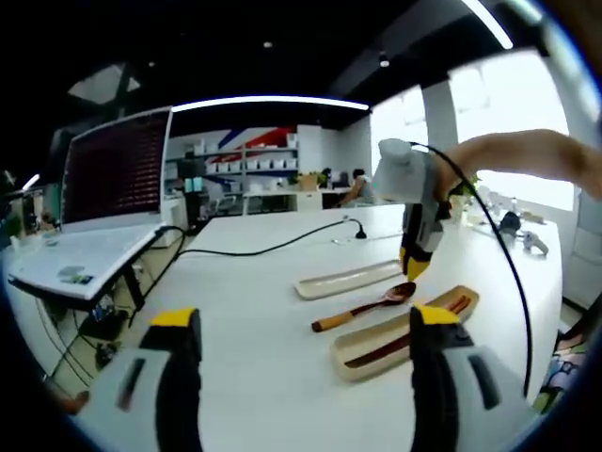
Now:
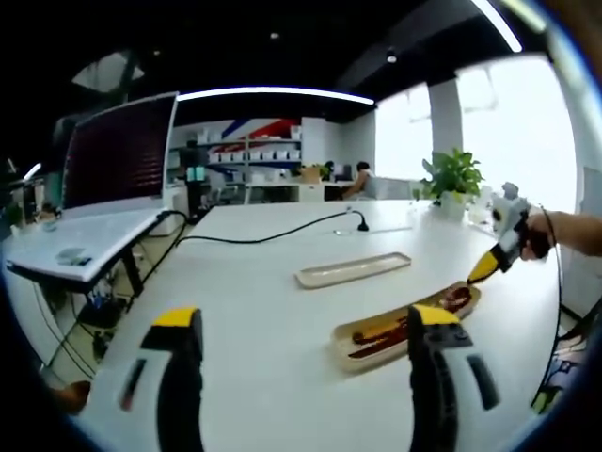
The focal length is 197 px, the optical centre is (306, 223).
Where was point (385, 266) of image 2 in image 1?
[384, 273]
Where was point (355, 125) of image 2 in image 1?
[350, 131]
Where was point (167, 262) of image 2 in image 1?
[168, 275]
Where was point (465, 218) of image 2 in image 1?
[463, 220]
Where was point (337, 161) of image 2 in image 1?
[334, 168]
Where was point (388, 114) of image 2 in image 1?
[383, 118]
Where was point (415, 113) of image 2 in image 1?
[409, 116]
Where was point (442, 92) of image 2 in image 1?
[436, 94]
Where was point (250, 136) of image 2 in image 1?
[247, 145]
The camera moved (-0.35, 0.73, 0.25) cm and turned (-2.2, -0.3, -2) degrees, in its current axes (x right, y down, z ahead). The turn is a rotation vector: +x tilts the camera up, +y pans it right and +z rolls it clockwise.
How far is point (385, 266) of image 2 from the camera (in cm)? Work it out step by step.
Same point in image 1: (384, 273)
Lens distortion: too large to triangulate
Depth: about 36.3 cm
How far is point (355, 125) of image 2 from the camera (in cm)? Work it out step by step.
Same point in image 1: (350, 131)
Lens distortion: too large to triangulate
Depth: about 479.3 cm
